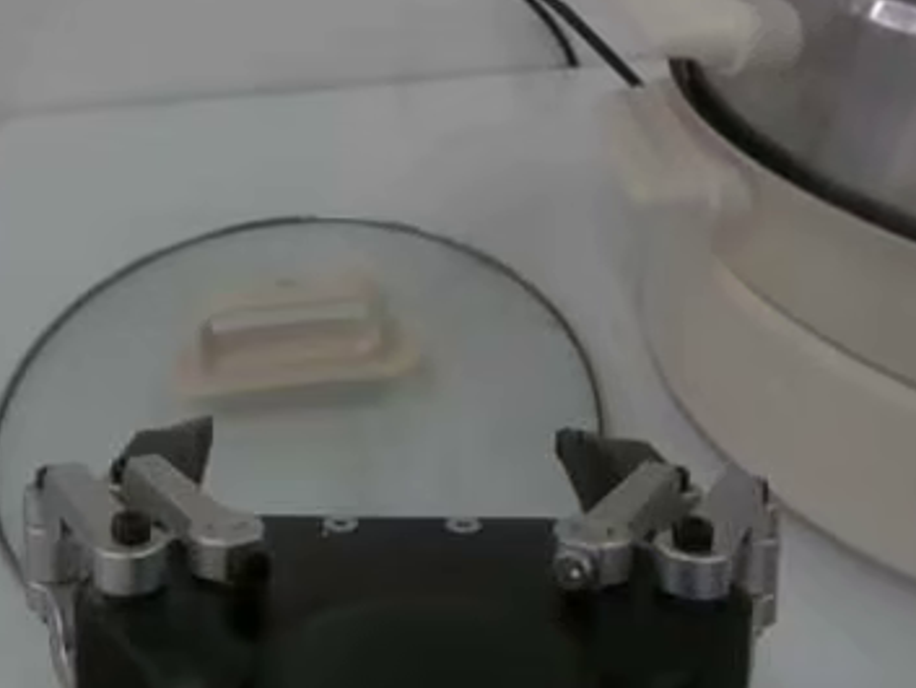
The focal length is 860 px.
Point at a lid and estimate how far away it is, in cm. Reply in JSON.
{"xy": [380, 364], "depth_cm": 36.5}
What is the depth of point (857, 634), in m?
0.295
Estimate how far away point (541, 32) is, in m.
0.634
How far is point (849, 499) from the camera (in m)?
0.301
